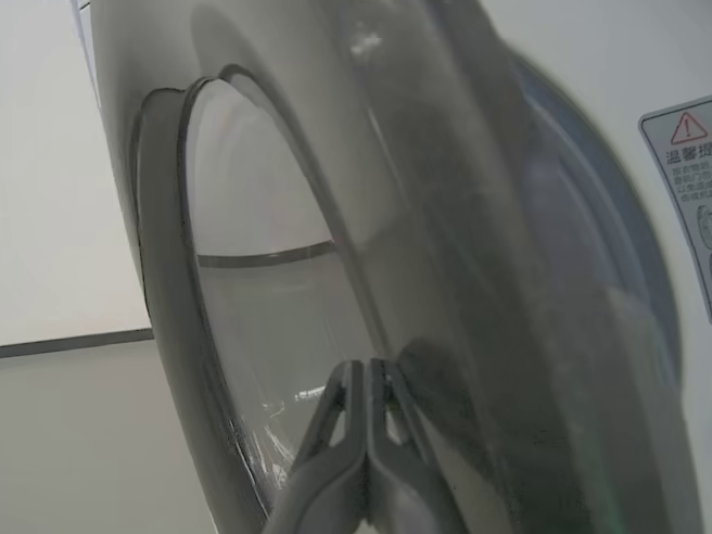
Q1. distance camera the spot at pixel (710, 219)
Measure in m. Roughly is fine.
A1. approx. 0.17 meters

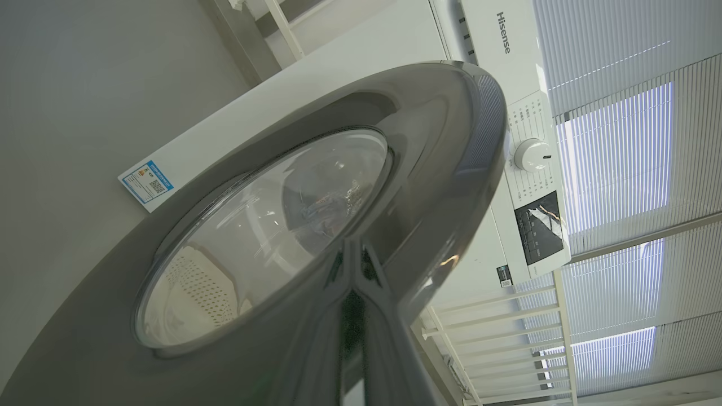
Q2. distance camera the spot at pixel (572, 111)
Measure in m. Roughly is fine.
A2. approx. 1.02 meters

